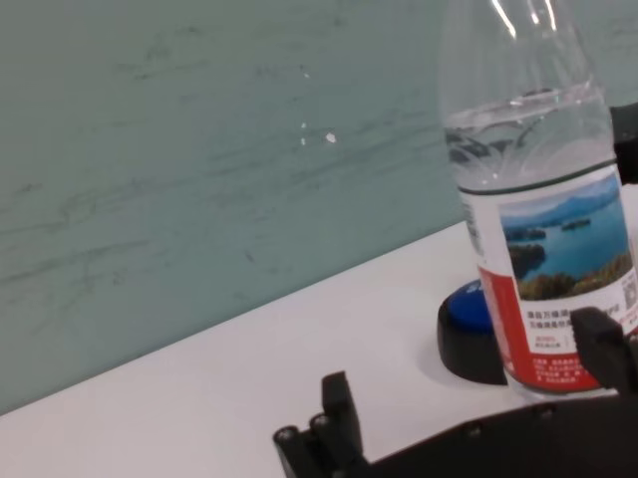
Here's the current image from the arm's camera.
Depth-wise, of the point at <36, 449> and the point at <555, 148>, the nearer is the point at <555, 148>.
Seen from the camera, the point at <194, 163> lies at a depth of 0.503 m.
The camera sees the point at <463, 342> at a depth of 0.332 m.
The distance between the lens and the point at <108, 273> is 0.496 m.
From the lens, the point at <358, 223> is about 0.569 m away.
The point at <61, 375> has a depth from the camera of 0.499 m.
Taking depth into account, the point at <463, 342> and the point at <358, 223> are 0.252 m apart.
